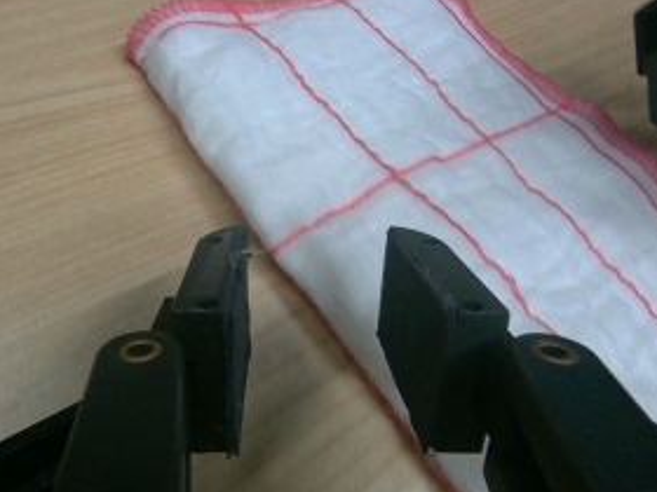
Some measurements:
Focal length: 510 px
From where the picture was taken, the towel located at (428, 123) is about seventeen centimetres away.
The real-world distance between point (561, 359) and the towel located at (428, 123) is approximately eleven centimetres.
Along the camera's viewing axis, point (275, 361) is twelve centimetres out.
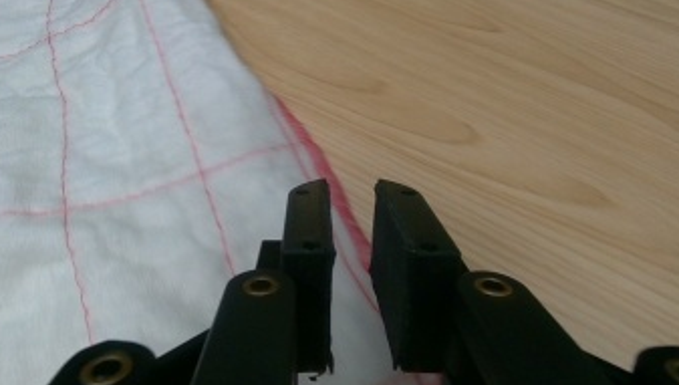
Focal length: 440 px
From where the picture was taken, point (59, 218) is about fourteen centimetres away.
The real-world distance between the cloth located at (33, 160) and point (105, 123) is approximately three centimetres.
Along the camera's viewing axis, the cloth located at (33, 160) is fifteen centimetres out.
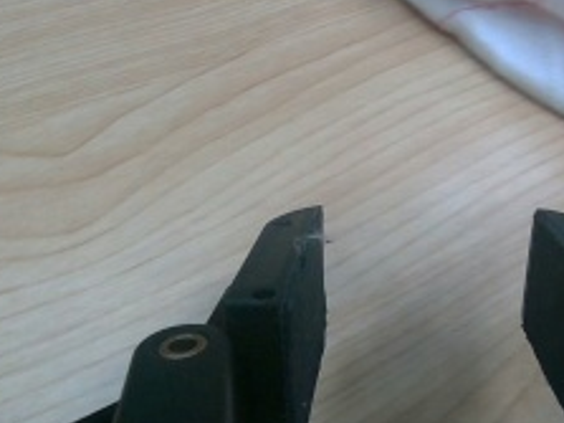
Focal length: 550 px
From where the picture was taken, point (319, 257) is about ten centimetres away.
The real-world distance between point (266, 396) and point (428, 391) is approximately five centimetres.
Along the camera's viewing axis, point (213, 348) is seven centimetres out.
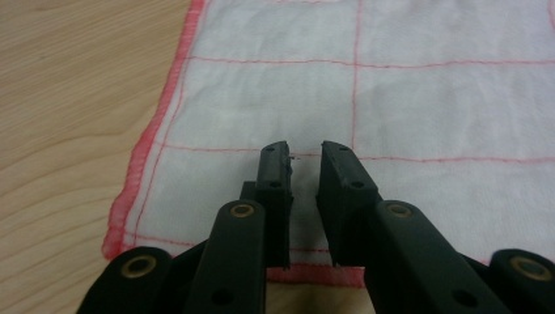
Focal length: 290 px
From where the picture was taken, point (373, 254) is about seven centimetres away.
The real-world distance between point (128, 202) and the cloth located at (393, 98) is approximately twelve centimetres.
Along the camera's viewing axis, the cloth located at (393, 98) is thirteen centimetres out.
